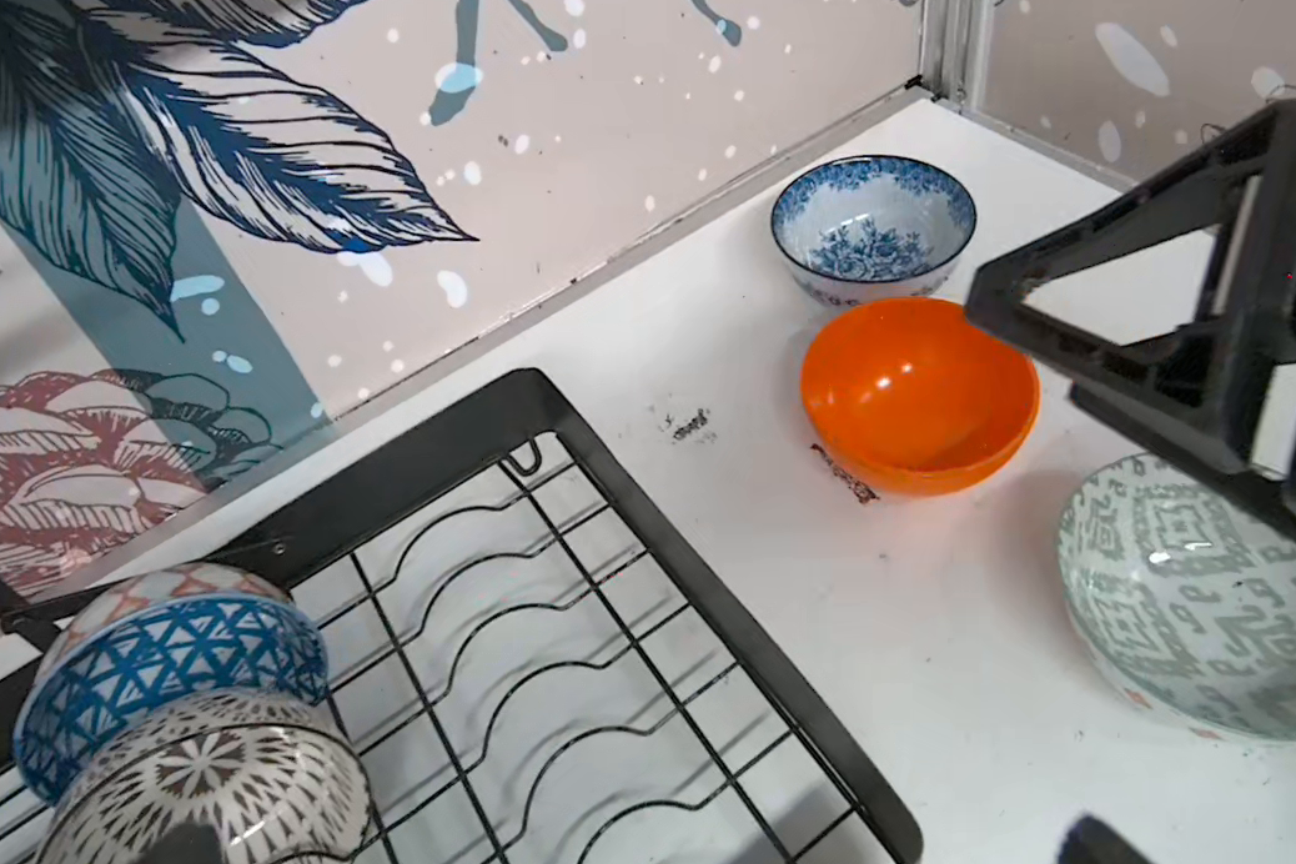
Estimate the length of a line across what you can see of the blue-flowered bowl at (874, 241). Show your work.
Actual size ≈ 11.9 cm
Edges: (777, 246), (973, 202)
Apparent size = sqrt((973 - 777)^2 + (246 - 202)^2) = 201 px
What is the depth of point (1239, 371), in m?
0.156
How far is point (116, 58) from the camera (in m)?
0.422
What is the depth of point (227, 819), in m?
0.313
